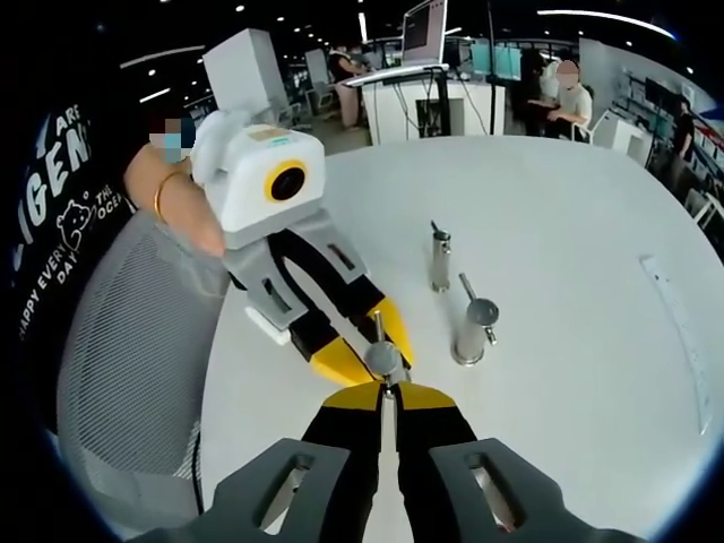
I need to know: is the spot at (389, 282) over 50 centimetres from the camera? (yes/no)
=> No.
Please report the distance between the lens and the spot at (244, 250). I need it in cm. Roughly is fine.
=> 14 centimetres.
Taking depth into account, what's the distance between the spot at (243, 278) and the spot at (308, 376) in cm? Roughly is fine.
=> 10 centimetres.
What's the z-distance of the spot at (325, 299) from the camera in cm? Roughly is fine.
=> 24 centimetres.
